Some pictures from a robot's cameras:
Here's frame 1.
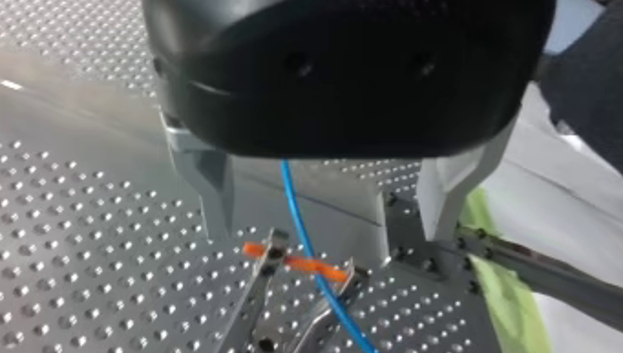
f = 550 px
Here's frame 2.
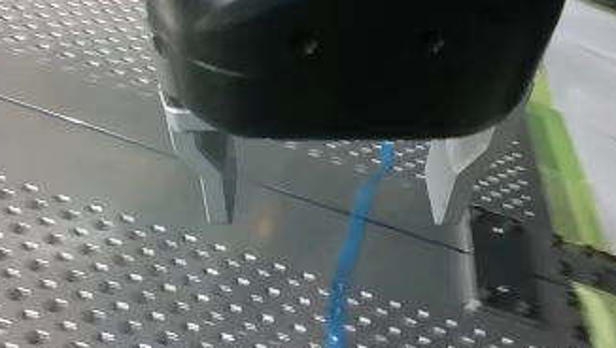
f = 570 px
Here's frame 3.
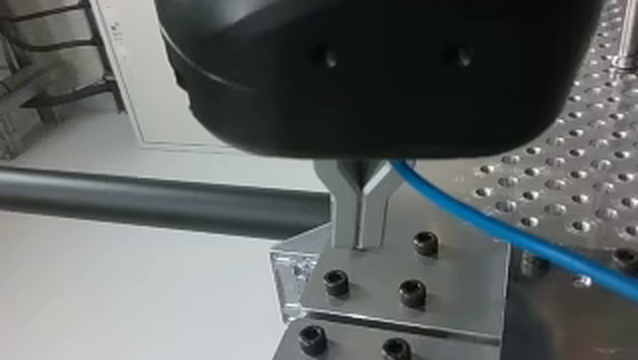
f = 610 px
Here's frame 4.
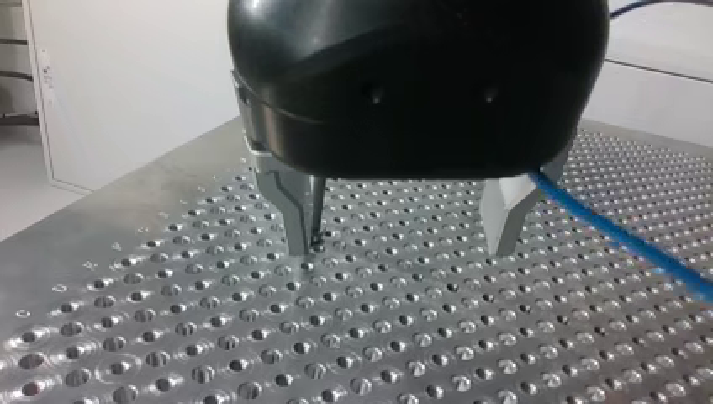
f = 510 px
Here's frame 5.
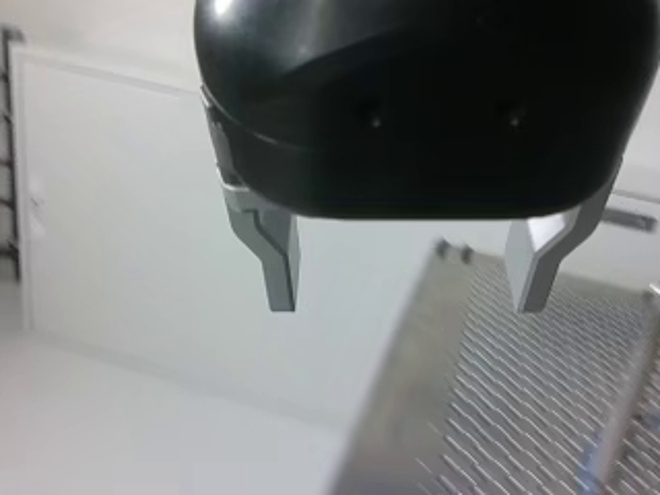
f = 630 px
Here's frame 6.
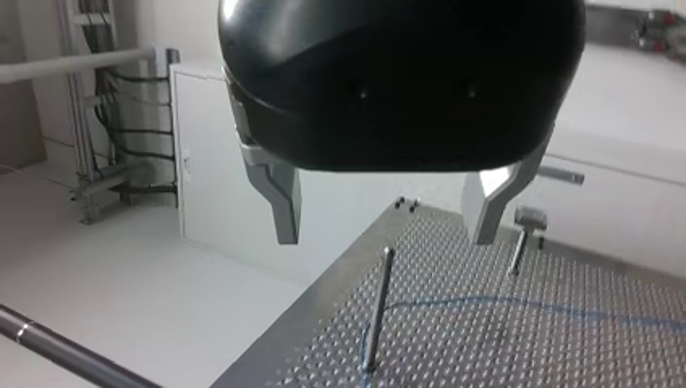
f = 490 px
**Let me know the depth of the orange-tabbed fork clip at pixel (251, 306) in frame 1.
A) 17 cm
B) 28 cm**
A

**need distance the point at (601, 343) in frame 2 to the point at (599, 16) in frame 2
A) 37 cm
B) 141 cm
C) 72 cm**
C

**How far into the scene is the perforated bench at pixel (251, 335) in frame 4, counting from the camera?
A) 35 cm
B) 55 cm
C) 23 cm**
C

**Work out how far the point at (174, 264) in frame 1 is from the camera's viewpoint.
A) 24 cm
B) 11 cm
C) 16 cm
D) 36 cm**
D

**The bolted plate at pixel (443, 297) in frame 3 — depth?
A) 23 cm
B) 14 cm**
A

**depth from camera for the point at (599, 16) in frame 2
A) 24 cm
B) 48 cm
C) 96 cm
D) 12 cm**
C

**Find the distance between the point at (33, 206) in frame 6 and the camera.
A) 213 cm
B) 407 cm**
A

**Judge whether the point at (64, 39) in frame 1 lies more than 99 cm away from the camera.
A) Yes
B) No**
B

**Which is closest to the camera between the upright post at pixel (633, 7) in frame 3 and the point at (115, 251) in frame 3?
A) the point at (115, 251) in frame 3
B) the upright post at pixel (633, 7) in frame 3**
B

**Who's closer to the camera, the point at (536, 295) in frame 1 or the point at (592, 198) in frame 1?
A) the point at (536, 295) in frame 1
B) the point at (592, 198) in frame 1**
A

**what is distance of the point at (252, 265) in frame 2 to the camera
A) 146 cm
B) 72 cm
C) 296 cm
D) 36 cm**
D

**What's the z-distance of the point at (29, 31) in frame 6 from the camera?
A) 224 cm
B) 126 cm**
A

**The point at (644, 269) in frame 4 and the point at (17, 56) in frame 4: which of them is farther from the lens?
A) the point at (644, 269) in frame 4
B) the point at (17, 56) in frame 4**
B

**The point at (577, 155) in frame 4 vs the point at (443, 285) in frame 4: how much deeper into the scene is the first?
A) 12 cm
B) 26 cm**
B

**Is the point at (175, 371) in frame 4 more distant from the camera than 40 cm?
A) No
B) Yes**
A

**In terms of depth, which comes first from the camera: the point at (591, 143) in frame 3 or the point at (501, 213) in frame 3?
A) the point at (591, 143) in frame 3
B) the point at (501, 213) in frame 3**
B

